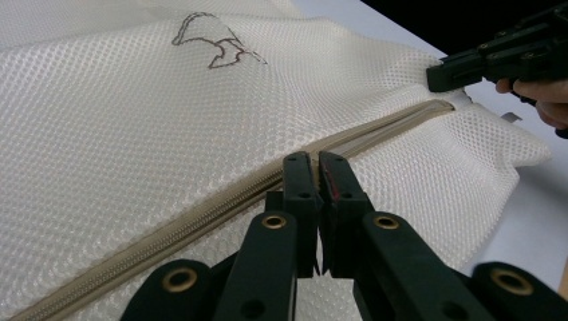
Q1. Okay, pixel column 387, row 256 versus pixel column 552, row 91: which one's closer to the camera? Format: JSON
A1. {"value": "pixel column 387, row 256"}

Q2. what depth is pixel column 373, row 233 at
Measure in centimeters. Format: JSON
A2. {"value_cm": 6.9}

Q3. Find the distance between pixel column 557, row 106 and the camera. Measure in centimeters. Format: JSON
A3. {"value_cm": 25.4}

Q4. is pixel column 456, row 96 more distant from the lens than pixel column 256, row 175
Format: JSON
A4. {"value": true}

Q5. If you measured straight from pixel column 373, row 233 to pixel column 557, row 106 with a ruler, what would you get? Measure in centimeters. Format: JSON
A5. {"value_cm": 29.4}

